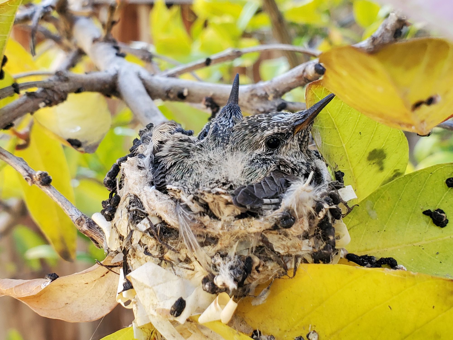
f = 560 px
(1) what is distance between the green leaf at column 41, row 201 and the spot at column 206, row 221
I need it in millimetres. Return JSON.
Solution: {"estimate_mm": 56}
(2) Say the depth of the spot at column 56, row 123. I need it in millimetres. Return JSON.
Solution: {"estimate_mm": 115}
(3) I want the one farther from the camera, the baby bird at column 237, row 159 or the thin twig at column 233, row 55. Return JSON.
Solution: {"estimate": "thin twig"}
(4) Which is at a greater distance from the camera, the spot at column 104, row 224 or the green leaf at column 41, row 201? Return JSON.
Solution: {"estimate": "green leaf at column 41, row 201"}
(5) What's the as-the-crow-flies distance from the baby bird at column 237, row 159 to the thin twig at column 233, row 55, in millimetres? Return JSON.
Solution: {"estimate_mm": 35}
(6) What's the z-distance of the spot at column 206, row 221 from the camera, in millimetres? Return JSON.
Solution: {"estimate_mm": 88}
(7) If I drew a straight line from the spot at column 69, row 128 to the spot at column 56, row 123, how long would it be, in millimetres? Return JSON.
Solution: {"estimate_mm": 3}
